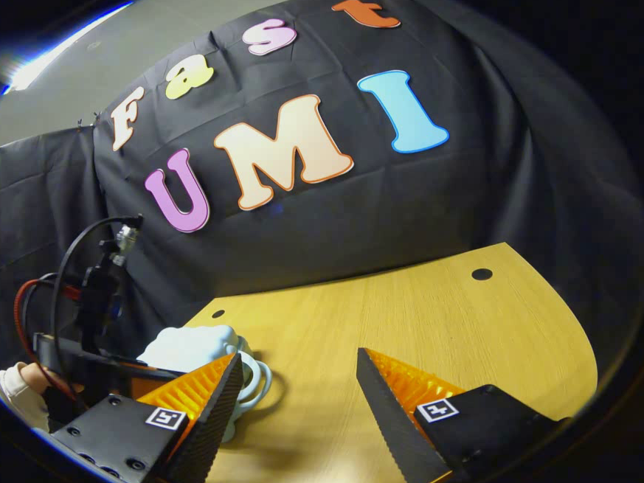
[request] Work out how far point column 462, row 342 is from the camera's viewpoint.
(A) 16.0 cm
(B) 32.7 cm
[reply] (B) 32.7 cm
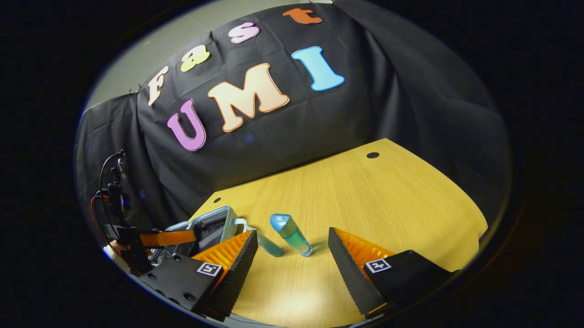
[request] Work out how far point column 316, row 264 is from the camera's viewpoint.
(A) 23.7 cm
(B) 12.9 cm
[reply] (A) 23.7 cm
